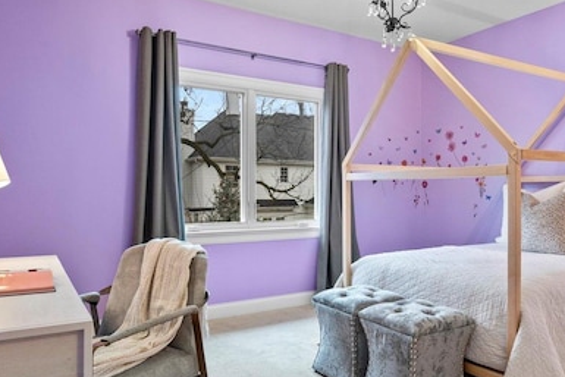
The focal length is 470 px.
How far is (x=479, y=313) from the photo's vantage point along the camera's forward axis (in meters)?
2.21

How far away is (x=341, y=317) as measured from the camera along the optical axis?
2.50 metres

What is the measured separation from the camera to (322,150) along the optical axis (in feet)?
14.6

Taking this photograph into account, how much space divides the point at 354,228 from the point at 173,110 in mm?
1983

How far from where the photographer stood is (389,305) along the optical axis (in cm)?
237

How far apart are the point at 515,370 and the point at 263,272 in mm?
2526

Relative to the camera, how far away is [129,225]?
3.66 metres

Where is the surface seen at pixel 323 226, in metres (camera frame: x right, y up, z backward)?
(0.39, -0.35, -4.34)

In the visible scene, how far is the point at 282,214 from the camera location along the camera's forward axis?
440cm

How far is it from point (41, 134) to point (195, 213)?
125 centimetres

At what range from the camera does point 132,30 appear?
369cm

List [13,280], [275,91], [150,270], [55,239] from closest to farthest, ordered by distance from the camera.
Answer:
[13,280]
[150,270]
[55,239]
[275,91]

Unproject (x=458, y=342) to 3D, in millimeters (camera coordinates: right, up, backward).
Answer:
(837, -732, -2155)

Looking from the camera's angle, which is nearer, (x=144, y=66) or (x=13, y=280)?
(x=13, y=280)

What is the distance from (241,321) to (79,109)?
2.00 meters

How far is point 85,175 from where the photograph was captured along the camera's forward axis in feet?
11.6

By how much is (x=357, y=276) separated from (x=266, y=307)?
4.54 feet

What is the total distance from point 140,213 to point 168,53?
122cm

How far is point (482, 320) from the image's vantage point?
218cm

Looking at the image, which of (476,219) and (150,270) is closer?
(150,270)

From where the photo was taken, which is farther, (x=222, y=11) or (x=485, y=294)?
(x=222, y=11)

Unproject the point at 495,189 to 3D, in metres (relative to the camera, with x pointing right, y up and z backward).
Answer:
(1.98, -0.01, -4.18)

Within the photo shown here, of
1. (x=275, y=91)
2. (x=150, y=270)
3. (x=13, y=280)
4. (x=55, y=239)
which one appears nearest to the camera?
(x=13, y=280)
